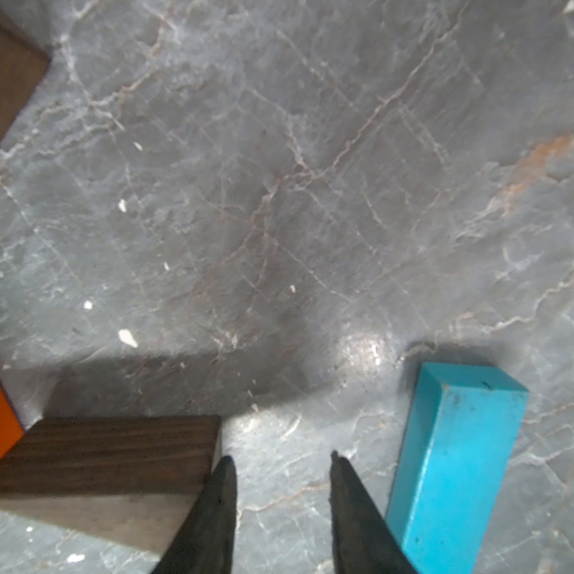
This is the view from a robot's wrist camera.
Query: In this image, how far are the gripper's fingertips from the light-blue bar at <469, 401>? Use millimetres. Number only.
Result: 58
